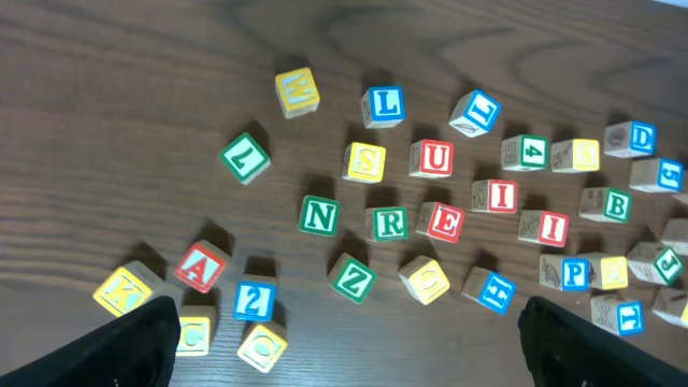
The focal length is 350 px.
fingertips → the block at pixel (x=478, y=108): 27.9 centimetres.
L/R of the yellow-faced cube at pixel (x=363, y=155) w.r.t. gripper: Right.
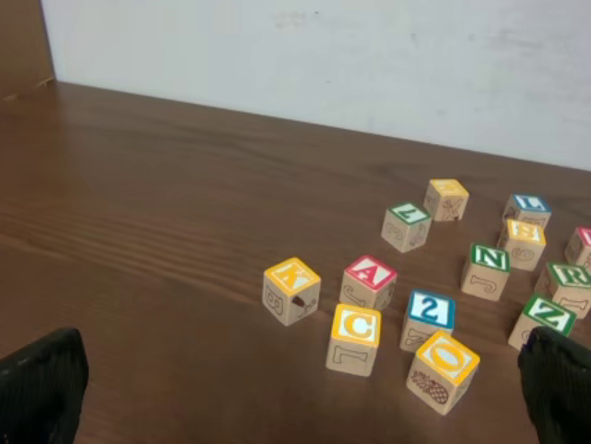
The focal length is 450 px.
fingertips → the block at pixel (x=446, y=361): 20.1 centimetres.
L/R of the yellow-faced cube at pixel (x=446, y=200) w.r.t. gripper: Right.
